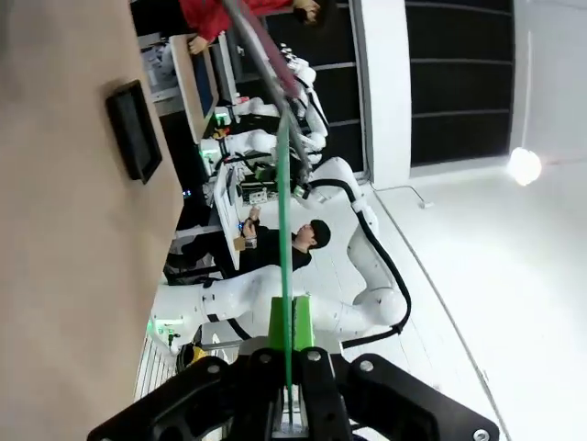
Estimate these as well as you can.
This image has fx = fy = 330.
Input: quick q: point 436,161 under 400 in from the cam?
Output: Yes.
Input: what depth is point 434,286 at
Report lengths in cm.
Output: 332.8 cm.
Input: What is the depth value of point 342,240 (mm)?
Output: 4301 mm.
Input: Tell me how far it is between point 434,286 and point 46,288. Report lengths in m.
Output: 3.575 m.
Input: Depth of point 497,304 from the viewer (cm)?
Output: 296.4 cm.
